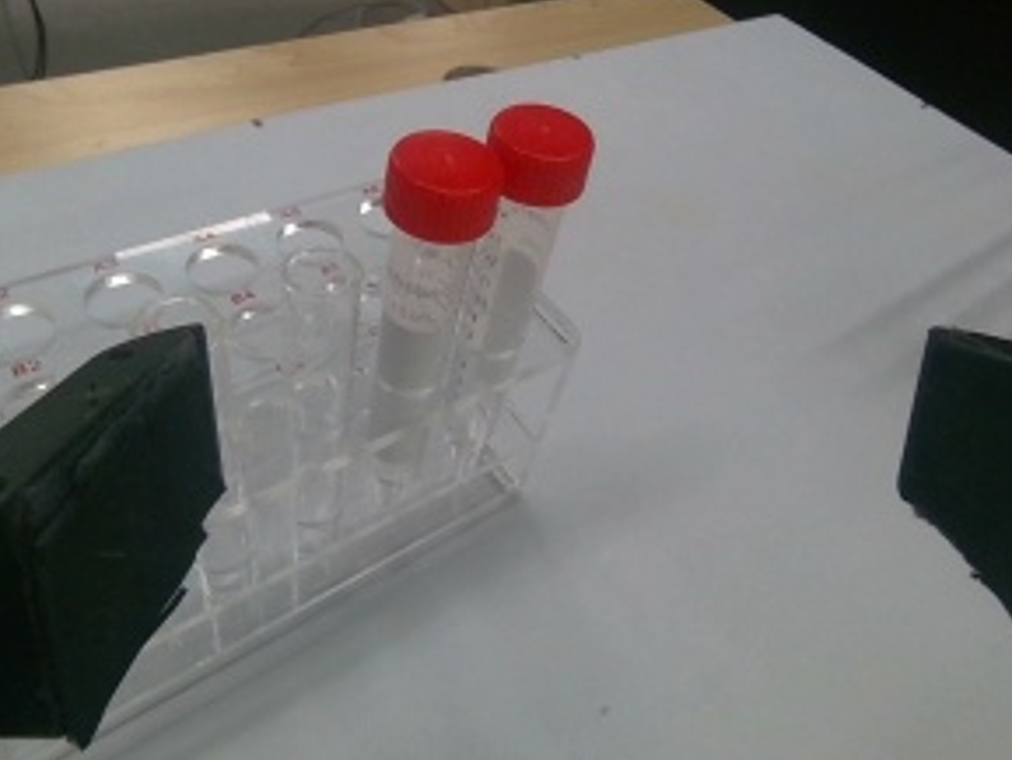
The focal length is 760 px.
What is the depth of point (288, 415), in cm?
16.3
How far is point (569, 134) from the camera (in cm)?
14.7
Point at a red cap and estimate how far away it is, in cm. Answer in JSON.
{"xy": [537, 134], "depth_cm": 14.6}
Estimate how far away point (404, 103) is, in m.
0.384
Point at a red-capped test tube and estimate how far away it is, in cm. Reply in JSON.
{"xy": [439, 197], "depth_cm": 13.1}
